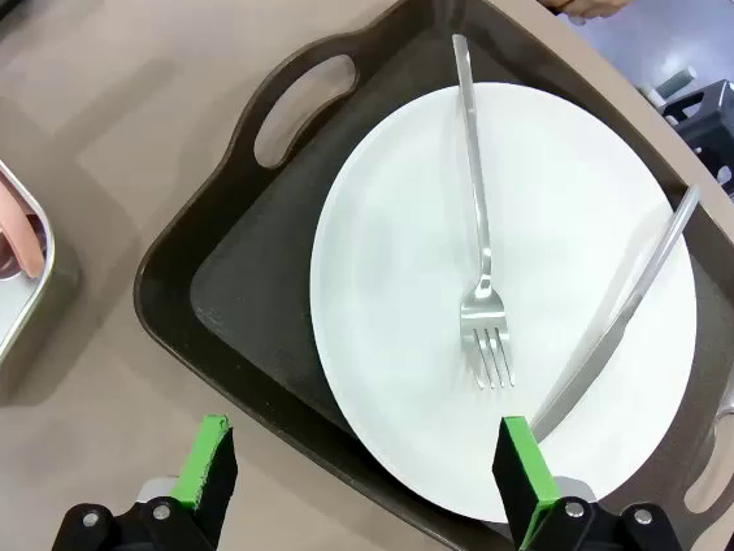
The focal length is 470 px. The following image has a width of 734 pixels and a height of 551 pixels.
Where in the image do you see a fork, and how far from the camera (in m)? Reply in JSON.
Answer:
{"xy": [485, 316], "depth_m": 0.248}

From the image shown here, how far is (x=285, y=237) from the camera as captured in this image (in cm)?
24.8

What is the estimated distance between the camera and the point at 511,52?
286mm

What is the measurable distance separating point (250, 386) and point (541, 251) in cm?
17.6

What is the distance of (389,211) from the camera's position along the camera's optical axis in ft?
0.811

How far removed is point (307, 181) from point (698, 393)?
30.9 cm

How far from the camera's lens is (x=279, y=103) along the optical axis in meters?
0.260

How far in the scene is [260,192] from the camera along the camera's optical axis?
250 millimetres

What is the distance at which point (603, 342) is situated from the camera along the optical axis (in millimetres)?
255

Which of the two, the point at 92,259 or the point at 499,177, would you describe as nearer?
the point at 92,259

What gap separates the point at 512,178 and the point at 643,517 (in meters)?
0.222

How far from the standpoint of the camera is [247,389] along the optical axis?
8.51 inches

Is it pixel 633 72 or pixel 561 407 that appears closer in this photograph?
pixel 561 407

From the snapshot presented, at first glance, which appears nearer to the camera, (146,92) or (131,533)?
(131,533)

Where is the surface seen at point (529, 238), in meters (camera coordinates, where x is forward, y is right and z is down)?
(0.262, 0.093, -0.022)

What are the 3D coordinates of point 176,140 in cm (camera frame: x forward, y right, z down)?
(24.6, -10.8, -7.7)

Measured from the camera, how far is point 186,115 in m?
0.249

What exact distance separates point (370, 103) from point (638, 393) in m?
0.246
